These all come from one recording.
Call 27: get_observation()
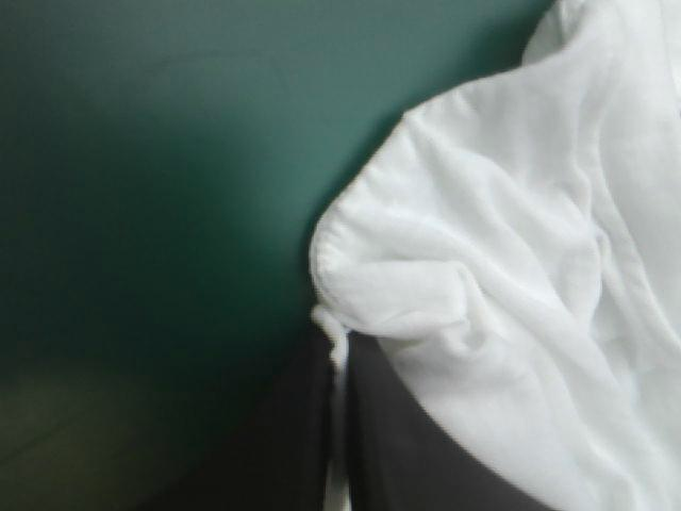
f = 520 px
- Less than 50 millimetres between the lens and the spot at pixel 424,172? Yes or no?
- no
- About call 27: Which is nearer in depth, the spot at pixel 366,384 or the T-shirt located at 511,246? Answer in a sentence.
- I'd say the spot at pixel 366,384.
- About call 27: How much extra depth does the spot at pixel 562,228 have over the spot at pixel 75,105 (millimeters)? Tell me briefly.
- Something like 31 millimetres.
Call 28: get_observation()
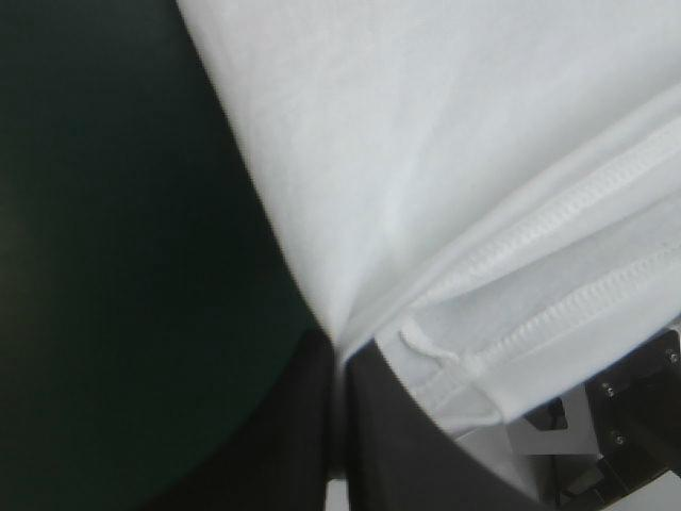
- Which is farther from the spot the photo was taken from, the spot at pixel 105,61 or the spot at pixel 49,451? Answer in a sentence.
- I'd go with the spot at pixel 49,451.
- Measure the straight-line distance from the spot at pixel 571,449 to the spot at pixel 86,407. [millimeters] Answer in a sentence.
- That's roughly 318 millimetres.
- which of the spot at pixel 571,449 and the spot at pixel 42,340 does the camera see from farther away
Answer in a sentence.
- The spot at pixel 571,449 is the more distant one.
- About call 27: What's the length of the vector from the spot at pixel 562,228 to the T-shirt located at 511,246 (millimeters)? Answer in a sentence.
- It's about 13 millimetres.
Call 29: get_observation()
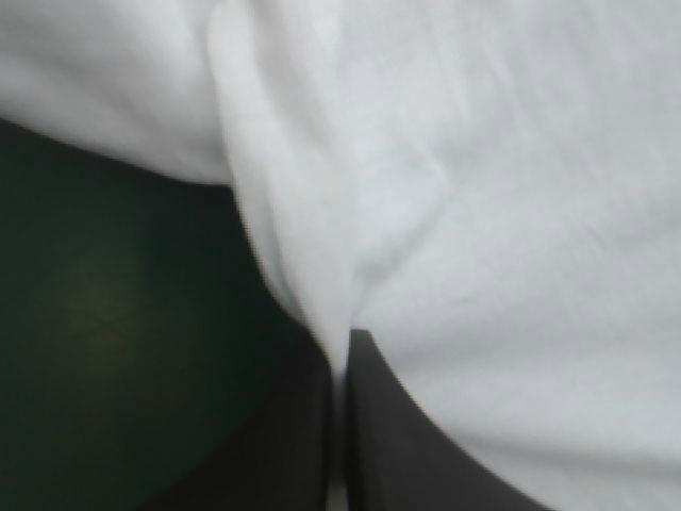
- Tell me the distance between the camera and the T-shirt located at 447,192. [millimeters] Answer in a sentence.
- That's 137 millimetres.
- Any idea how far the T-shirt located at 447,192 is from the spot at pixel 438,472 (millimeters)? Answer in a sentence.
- The distance is about 83 millimetres.
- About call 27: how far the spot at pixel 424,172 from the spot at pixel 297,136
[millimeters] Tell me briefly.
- Straight line: 28 millimetres.
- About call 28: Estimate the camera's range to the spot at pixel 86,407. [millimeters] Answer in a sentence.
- That's 186 millimetres.
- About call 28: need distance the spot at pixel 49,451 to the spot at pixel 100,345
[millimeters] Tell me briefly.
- Best guess: 43 millimetres.
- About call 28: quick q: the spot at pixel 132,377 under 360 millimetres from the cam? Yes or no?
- yes
